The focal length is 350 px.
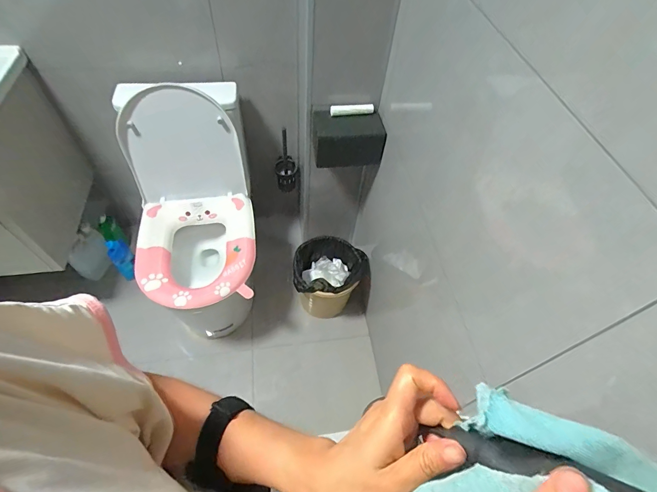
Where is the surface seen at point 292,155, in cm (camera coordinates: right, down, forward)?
(-14.3, -36.4, 140.6)

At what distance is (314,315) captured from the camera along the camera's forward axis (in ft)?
4.976

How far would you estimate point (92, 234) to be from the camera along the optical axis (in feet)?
4.614

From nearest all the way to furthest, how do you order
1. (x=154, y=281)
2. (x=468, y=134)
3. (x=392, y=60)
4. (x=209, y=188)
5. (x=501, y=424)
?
1. (x=501, y=424)
2. (x=392, y=60)
3. (x=154, y=281)
4. (x=468, y=134)
5. (x=209, y=188)

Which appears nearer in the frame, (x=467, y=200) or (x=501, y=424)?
(x=501, y=424)

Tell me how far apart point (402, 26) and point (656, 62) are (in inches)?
26.32

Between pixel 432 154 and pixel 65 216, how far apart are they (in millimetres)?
1385

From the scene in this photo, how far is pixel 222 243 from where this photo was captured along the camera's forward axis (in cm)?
135.0

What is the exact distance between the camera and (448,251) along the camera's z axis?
56.04 inches

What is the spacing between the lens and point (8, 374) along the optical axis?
0.572 feet

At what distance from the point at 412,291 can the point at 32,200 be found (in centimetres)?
143.2

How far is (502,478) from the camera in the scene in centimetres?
19.0

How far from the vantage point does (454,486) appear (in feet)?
0.681

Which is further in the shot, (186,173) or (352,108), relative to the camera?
(186,173)

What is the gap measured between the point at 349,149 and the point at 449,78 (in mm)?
359

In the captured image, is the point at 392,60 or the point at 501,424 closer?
the point at 501,424

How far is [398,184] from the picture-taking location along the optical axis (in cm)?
130.4

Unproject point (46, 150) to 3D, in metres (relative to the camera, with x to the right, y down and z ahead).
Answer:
(-0.931, -0.316, 1.159)

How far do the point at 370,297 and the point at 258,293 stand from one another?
48.6 cm

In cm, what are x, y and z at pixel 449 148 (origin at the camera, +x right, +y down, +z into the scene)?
(41.7, -33.9, 121.3)

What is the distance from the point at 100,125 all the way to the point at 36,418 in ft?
3.739

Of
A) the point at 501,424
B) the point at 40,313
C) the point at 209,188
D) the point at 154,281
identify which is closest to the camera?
the point at 501,424

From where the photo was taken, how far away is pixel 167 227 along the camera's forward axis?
1.220 m
